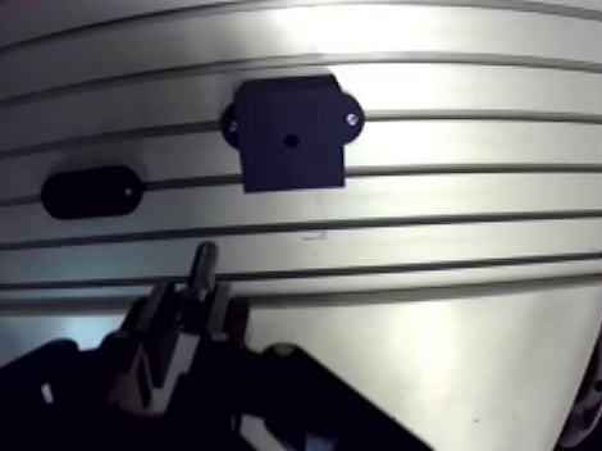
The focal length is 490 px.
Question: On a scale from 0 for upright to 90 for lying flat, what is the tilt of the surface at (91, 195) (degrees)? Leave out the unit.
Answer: 66

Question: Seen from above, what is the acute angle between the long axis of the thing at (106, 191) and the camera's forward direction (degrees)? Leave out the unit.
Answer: 87

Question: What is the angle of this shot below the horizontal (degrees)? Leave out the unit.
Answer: 65

